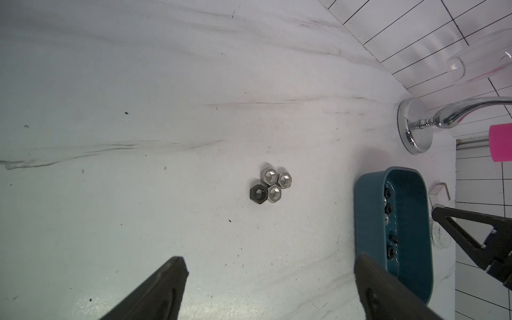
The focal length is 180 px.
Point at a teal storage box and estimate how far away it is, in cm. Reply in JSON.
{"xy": [390, 192], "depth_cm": 40.3}
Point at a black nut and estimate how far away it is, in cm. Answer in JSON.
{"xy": [258, 194], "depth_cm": 26.4}
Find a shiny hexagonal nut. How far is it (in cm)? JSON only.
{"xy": [269, 174], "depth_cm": 27.6}
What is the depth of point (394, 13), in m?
0.37
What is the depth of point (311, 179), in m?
0.32
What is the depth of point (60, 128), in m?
0.17
